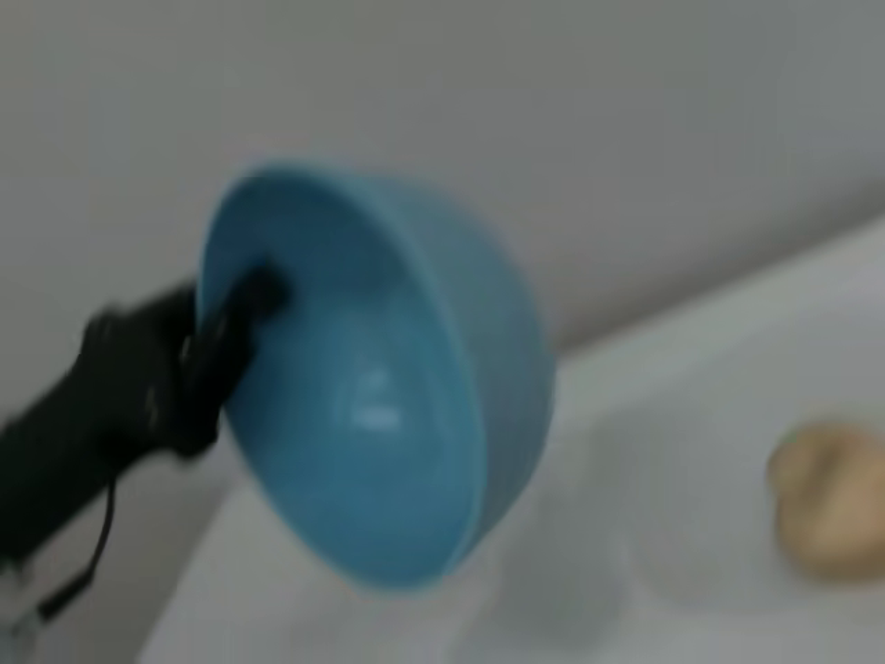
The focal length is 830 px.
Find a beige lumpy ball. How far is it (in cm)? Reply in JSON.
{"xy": [827, 466], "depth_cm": 29.3}
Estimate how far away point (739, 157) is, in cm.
43.4
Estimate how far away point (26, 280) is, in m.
0.688
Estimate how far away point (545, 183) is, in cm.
47.9
